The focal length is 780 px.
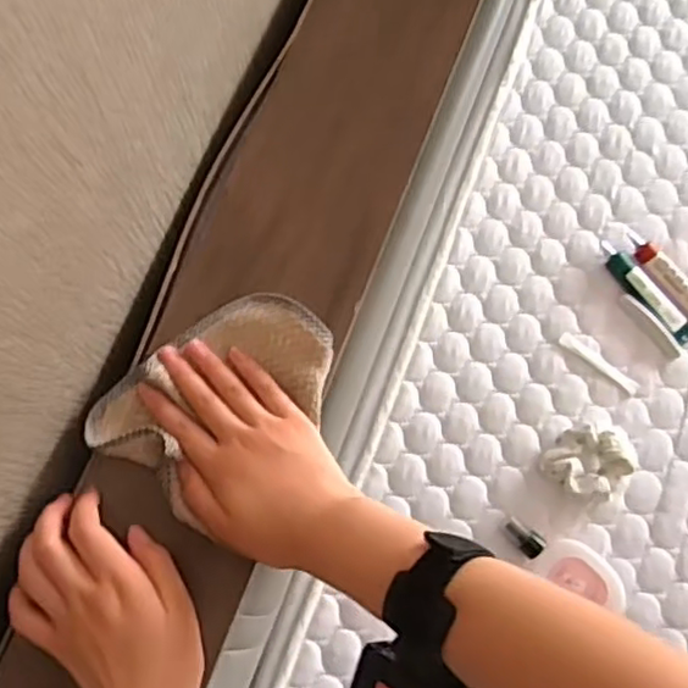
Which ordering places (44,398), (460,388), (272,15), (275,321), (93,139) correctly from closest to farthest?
(93,139), (44,398), (275,321), (272,15), (460,388)

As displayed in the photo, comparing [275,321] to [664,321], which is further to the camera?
[664,321]

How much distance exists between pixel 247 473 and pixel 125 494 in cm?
8.7

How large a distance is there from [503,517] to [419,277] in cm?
24.2

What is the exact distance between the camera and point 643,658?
0.979 ft

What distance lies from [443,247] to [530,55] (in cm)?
24.4

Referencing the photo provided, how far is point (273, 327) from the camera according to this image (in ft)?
1.611

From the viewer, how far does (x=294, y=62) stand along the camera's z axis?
21.44 inches

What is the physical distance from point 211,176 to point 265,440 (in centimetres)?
19.8

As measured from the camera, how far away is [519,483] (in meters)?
0.738

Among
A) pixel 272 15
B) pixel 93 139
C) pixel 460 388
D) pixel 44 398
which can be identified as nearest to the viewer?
pixel 93 139

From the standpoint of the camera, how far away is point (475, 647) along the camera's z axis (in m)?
0.344

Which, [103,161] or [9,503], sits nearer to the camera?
[103,161]

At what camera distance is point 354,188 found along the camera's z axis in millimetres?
533

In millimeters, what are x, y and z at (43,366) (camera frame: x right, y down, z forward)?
(-164, 12, 417)

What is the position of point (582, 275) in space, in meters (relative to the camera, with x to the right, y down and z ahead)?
(0.236, -0.069, 0.778)

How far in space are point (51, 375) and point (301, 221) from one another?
193 mm

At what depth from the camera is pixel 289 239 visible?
0.519 meters

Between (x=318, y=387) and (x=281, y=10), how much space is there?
0.292m

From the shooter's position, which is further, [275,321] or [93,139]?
[275,321]

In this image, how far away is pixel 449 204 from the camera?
0.796 m

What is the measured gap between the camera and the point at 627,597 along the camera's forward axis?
0.715 m

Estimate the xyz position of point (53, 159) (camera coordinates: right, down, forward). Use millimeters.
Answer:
(-131, -83, 342)
